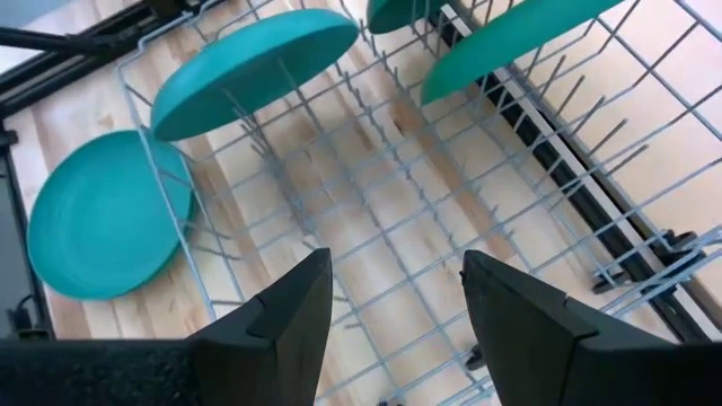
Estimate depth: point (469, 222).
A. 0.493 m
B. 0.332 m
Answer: A
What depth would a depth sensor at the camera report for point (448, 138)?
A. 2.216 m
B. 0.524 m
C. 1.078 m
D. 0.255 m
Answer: B
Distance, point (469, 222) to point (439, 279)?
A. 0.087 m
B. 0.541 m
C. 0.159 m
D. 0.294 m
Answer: A
